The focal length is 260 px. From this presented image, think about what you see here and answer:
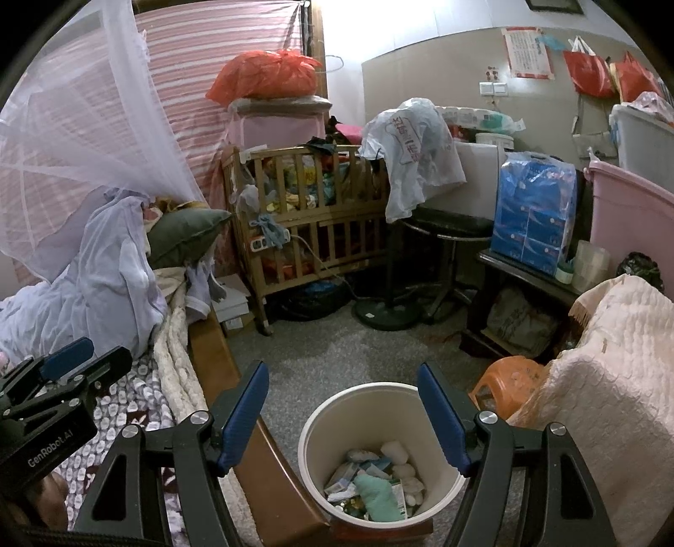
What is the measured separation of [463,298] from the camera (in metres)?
1.219

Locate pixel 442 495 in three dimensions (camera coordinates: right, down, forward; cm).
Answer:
(16.8, 32.0, 30.3)

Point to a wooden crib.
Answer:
(311, 219)

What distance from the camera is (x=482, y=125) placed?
0.817 meters

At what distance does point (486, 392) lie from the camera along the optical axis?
2.414 feet

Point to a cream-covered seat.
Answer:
[602,399]

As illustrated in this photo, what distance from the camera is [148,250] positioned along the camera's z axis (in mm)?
401

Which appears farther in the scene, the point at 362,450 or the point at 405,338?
the point at 405,338

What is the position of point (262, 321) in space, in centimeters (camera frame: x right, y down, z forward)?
(-35.6, 11.0, 117.6)

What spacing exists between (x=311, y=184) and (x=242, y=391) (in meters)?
1.078

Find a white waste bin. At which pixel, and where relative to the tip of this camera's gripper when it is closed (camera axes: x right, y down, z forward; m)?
[311, 454], offset (-0.043, 0.214, 0.231)

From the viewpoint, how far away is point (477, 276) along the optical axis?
124.5cm

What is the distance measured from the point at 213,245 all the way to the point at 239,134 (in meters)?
0.780

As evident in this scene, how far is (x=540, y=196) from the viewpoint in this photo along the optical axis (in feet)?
1.892

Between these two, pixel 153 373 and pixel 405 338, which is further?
pixel 405 338

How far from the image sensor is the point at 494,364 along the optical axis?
69.6 centimetres

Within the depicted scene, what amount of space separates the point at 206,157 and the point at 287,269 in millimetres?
927

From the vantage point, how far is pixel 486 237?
2.828 feet

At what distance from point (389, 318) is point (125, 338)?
41.74 inches

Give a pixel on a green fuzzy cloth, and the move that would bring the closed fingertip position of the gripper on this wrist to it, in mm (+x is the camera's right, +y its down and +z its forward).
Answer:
(376,492), offset (68, 313, 237)

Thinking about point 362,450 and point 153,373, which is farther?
point 362,450

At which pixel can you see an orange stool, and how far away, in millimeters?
[505, 383], 607 millimeters
